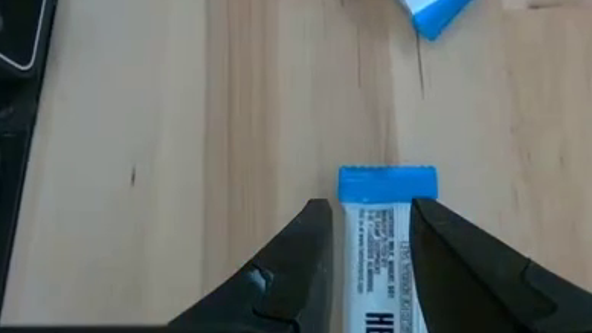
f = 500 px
The z-distance from the camera to the surface at x=417, y=187 is 16.5 cm.
Taking depth into account, the surface at x=403, y=242 and the surface at x=287, y=130 are 5.9 cm apart.
The distance between the lens and the surface at x=566, y=45 is 18.1 cm.
Of the two, the surface at x=403, y=242 and the surface at x=55, y=176, the one nearest the camera is the surface at x=403, y=242.
The depth of the surface at x=577, y=78 is 17.6 cm.
